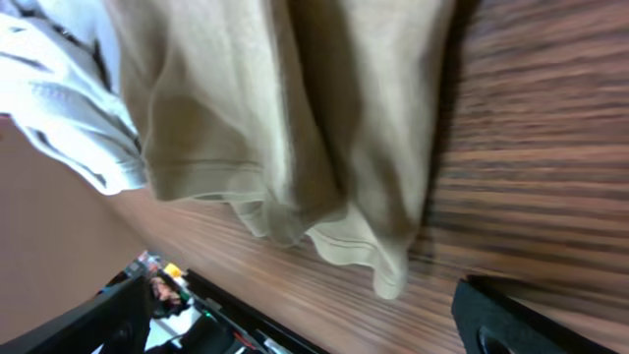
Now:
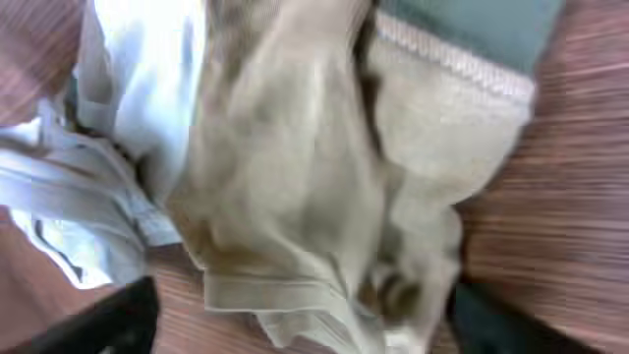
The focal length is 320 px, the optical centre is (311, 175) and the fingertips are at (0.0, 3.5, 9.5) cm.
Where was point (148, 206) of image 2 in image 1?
[109, 96]
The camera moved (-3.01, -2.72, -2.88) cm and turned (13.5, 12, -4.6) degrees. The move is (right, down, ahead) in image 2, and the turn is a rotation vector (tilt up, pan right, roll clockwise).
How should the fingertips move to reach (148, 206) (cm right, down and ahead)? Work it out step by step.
Same point in image 1: (109, 96)
Lens distortion: small
With the camera's turn undone = (109, 96) rotated by (-13.5, -12, 4.6) degrees = (16, 146)
Parallax in x = 16 - 148 = -132 px
Pixels from centre = 16 - 311 = -295 px
Depth = (focal length · move right - pixels from centre · move ahead) / parallax = (320 · (-3.01) - (-295) · (-2.88)) / (-132) = (-963.2 - 849.6) / (-132) = -1812.8 / (-132) = 13.7 cm
Right of the camera = (x - centre x) · depth / focal length = (148 - 311) · 13.7 / 320 = -7.0 cm
Down from the camera = (y - centre y) · depth / focal length = (206 - 175) · 13.7 / 320 = 1.3 cm
From the fingertips = (right, down, depth) - fingertips = (-7.0, 1.3, 13.7) - (0.0, 3.5, 9.5) = (-7.0, -2.2, 4.2) cm
Between the fingers? no
